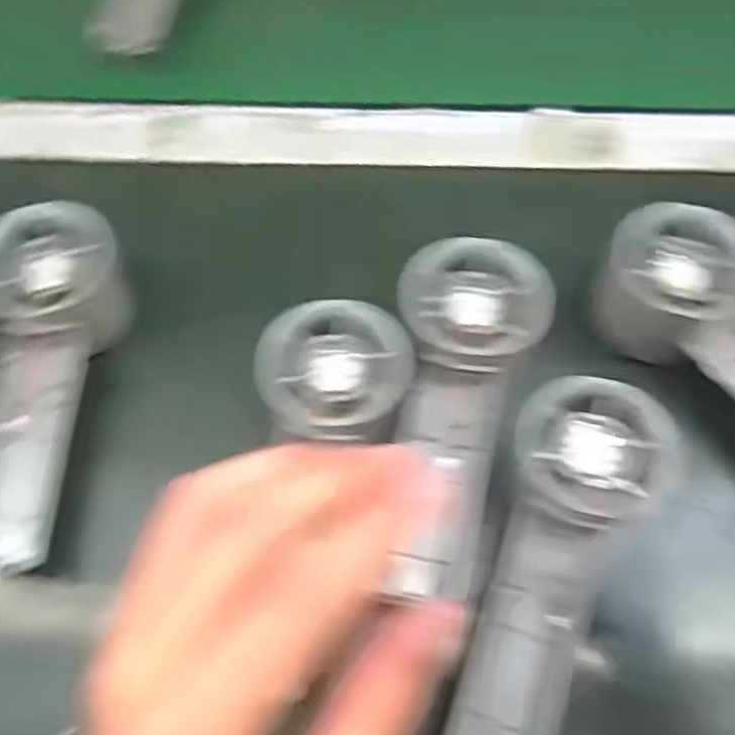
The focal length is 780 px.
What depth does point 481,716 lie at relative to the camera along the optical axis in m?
0.308

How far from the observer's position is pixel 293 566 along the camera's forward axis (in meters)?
0.186

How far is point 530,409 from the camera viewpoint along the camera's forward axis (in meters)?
0.329

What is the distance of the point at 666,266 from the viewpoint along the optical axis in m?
0.363

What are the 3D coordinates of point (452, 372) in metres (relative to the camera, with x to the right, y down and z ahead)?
(0.038, 0.002, 0.353)

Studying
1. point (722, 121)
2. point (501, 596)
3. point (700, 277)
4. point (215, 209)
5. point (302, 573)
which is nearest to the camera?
point (302, 573)

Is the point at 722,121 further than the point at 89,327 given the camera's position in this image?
Yes

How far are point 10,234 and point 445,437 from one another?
0.217 meters

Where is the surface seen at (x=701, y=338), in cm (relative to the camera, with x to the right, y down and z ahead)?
(15.1, -1.3, 36.1)

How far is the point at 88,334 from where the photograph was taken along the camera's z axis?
0.352 metres

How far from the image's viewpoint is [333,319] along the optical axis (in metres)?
0.341

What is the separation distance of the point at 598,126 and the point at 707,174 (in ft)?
0.212

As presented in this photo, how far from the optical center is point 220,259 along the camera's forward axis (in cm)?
49.8

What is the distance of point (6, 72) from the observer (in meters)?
0.719

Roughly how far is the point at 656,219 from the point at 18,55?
629 mm

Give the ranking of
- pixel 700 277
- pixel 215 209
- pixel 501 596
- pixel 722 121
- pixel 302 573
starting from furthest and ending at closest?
pixel 215 209 > pixel 722 121 > pixel 700 277 > pixel 501 596 > pixel 302 573

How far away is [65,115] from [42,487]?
8.88 inches

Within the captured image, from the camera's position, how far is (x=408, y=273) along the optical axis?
34.8 cm

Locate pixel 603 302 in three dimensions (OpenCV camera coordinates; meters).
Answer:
(0.119, -0.033, 0.399)

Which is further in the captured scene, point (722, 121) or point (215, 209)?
point (215, 209)

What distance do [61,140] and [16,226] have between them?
10.5 cm

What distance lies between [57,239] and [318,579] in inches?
9.53

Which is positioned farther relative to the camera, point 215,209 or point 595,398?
point 215,209
